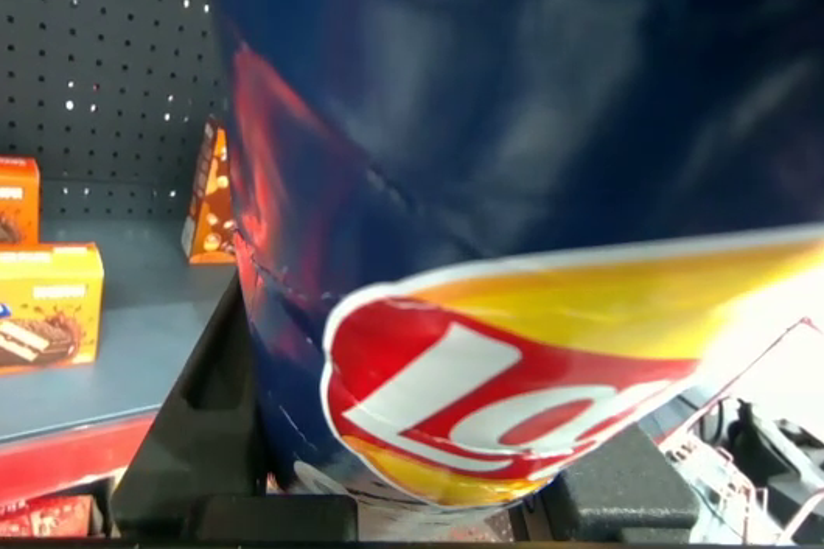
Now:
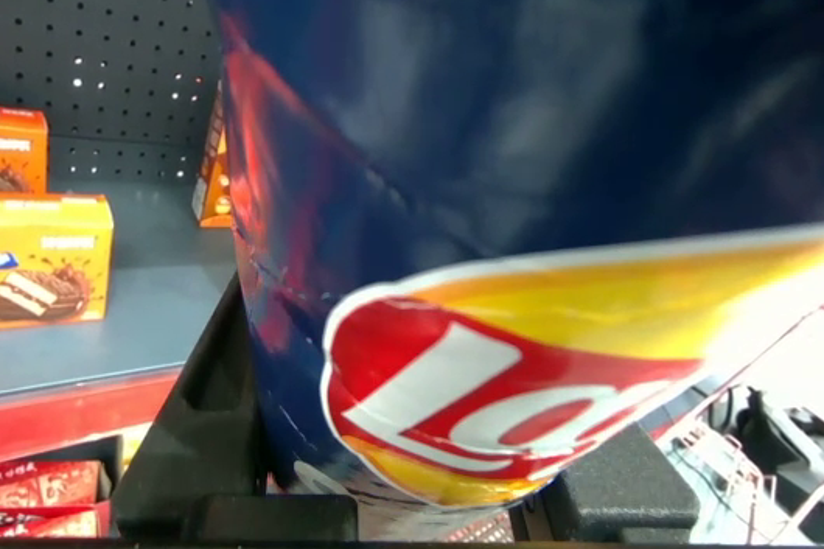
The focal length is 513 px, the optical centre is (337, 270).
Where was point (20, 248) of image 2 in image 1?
[13, 298]
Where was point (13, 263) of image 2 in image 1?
[6, 313]
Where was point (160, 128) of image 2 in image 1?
[150, 168]
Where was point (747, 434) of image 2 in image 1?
[738, 447]
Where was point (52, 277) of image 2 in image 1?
[44, 324]
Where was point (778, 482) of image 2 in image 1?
[769, 494]
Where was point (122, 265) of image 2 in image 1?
[112, 305]
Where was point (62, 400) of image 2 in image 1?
[55, 445]
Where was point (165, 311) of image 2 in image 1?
[155, 351]
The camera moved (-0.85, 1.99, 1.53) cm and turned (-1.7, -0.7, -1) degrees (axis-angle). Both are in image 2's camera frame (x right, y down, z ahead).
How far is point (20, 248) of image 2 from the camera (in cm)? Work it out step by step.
In image 1: (13, 298)
Lens distortion: small
With the camera's turn undone = (13, 298) rotated by (1.7, 0.7, 1) degrees = (22, 277)
Shift in y = 277 - 248 = 29 px
Pixels from centre = 277 - 270 = 7 px
Depth = (focal length * move down - pixels from centre * move ahead) / shift = (513 * 1.99 - 7 * 1.53) / 29 = (1020.87 - 10.71) / 29 = 1010.16 / 29 = 34.8 cm
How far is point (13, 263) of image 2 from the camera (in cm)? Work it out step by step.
In image 1: (6, 313)
Lens distortion: small
With the camera's turn undone = (6, 313) rotated by (1.7, 0.7, 1) degrees = (15, 292)
Shift in y = 292 - 263 = 29 px
Pixels from centre = 292 - 270 = 22 px
Depth = (focal length * move down - pixels from centre * move ahead) / shift = (513 * 1.99 - 22 * 1.53) / 29 = (1020.87 - 33.66) / 29 = 987.21 / 29 = 34.0 cm
